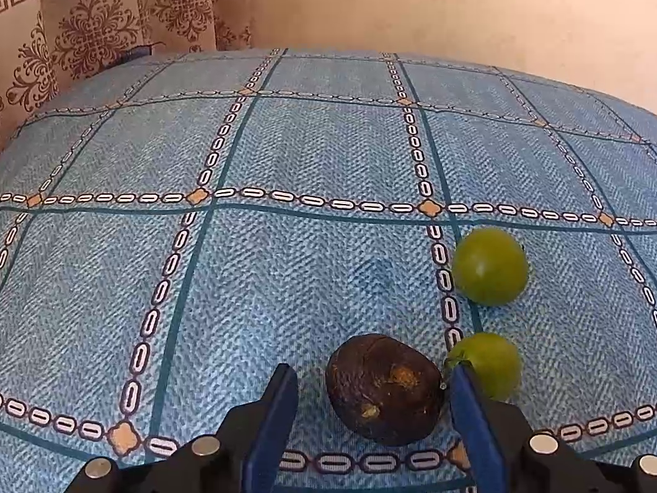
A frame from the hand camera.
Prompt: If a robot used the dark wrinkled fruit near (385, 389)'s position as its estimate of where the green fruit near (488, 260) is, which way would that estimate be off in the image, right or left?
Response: left

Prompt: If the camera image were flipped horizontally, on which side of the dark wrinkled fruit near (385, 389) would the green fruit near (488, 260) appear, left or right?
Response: left

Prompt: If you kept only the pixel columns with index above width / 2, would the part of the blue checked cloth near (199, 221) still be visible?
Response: no

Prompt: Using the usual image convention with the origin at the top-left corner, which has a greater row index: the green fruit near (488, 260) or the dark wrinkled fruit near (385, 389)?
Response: the dark wrinkled fruit

